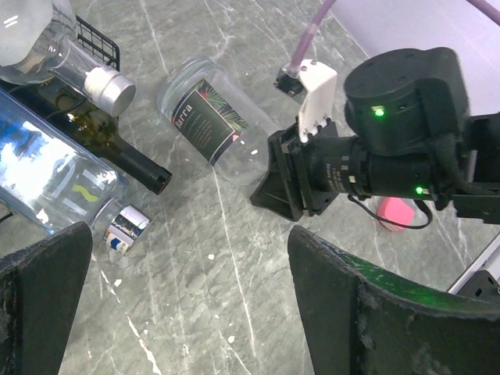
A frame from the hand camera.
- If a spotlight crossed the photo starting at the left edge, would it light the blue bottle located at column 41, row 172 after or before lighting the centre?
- before
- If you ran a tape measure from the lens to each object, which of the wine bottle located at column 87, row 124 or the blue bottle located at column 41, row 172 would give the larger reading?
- the wine bottle
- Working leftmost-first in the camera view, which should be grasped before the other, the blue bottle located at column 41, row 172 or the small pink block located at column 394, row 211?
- the blue bottle
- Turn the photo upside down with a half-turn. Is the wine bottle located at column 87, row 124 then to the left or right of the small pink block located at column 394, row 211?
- right
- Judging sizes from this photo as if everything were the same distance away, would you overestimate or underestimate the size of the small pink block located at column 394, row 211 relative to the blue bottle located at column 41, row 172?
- underestimate
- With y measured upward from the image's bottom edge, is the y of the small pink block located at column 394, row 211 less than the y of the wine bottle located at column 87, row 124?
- yes
